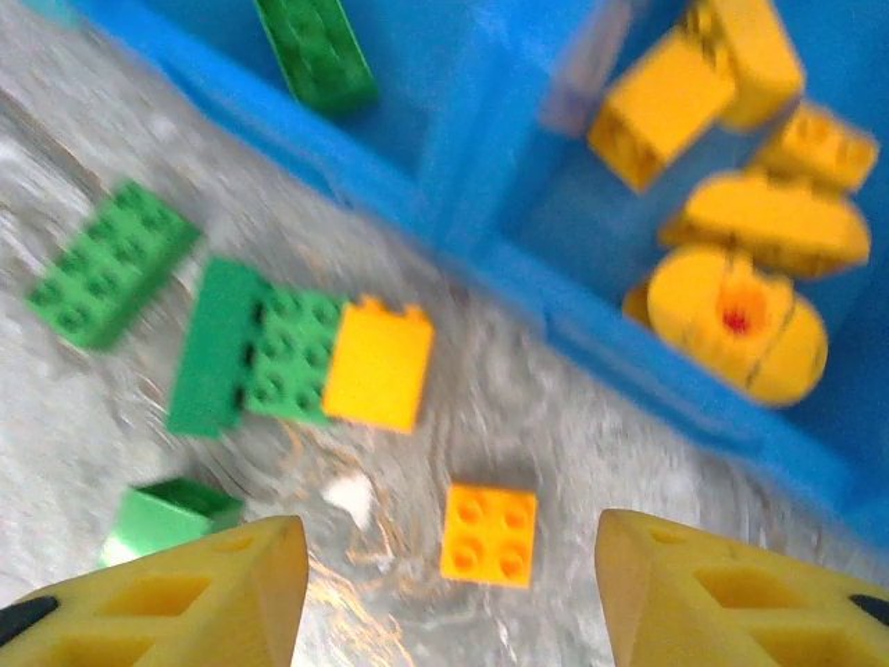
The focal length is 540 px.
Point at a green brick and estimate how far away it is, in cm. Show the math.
Location: (300, 320)
Edges: (285, 419), (304, 292)
Span in pixels = √((304 - 285)² + (419 - 292)²) = 128 px
Real span ≈ 4.7 cm
Distance from the camera = focal length × real span / span in pixels = 540 × 4.7 / 128 = 19.8 cm
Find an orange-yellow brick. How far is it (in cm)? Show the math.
Location: (489, 524)
Edges: (484, 581), (495, 489)
Span in pixels = √((495 - 484)² + (581 - 489)²) = 93 px
Real span ≈ 3.2 cm
Distance from the camera = focal length × real span / span in pixels = 540 × 3.2 / 93 = 18.6 cm
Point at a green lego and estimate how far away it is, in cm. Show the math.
Location: (121, 257)
Edges: (59, 332), (164, 204)
Span in pixels = √((164 - 59)² + (332 - 204)²) = 166 px
Real span ≈ 6.3 cm
Distance from the camera = focal length × real span / span in pixels = 540 × 6.3 / 166 = 20.5 cm
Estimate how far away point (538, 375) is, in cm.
21.6
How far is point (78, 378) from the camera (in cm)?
22.3
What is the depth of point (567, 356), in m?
0.193
